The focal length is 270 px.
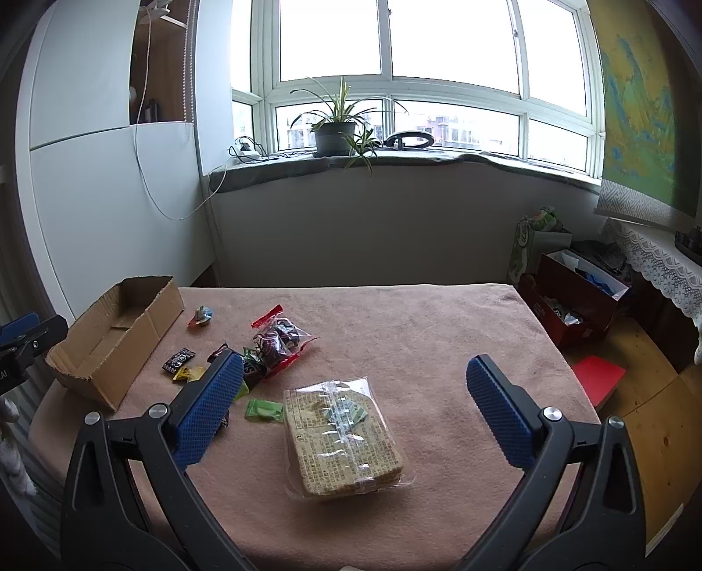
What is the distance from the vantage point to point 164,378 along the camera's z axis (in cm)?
27.8

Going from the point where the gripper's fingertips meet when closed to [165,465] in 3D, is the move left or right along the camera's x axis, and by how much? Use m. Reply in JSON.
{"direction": "left", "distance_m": 0.047}

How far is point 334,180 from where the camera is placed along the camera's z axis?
0.789m

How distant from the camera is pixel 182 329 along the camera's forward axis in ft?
1.226

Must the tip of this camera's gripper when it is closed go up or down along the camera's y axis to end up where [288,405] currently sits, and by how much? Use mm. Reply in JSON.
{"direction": "down", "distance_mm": 83}

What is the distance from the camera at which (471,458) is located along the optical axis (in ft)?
0.631

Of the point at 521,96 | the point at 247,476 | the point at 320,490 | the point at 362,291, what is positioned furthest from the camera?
the point at 521,96

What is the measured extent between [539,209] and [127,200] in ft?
4.201

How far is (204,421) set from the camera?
7.1 cm

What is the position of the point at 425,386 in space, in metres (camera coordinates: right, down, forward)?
(0.083, 0.123, 0.279)

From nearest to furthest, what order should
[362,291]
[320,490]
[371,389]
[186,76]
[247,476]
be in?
[320,490] < [247,476] < [371,389] < [362,291] < [186,76]

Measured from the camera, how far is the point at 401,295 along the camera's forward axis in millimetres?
441

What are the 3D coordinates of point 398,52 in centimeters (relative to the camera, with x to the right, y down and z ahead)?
(27.3, -131.4, 115.6)

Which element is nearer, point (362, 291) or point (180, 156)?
point (362, 291)

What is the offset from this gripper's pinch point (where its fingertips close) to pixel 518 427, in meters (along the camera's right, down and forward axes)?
(0.050, 0.009, -0.067)

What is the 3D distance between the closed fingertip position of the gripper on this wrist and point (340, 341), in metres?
0.231

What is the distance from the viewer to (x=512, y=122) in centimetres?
130.2

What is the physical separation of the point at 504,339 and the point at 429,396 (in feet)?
0.497

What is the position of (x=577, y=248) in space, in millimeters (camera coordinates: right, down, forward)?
(852, -110, 752)

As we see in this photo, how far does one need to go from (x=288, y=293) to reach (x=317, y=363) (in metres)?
0.175

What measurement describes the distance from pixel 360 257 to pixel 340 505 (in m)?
0.784

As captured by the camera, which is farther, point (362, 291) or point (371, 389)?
point (362, 291)

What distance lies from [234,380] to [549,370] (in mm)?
354

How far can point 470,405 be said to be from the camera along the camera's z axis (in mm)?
247

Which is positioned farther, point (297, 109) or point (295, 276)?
point (297, 109)

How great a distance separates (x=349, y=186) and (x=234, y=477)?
776mm

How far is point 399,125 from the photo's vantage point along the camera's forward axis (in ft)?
4.525
